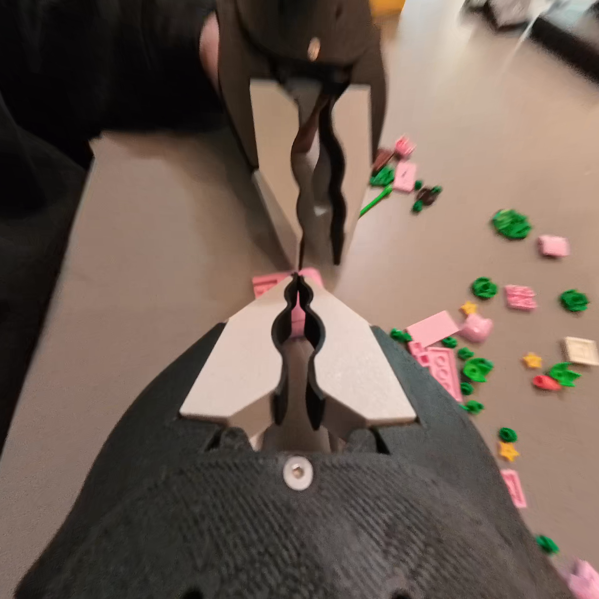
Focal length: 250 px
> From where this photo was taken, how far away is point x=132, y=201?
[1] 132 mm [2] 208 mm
2
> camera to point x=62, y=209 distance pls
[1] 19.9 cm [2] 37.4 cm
1
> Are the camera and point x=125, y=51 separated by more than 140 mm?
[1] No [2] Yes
2
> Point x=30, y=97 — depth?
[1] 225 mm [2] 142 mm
1
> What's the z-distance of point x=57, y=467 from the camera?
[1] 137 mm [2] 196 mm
1
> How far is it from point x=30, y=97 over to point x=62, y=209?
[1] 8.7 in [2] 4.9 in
2
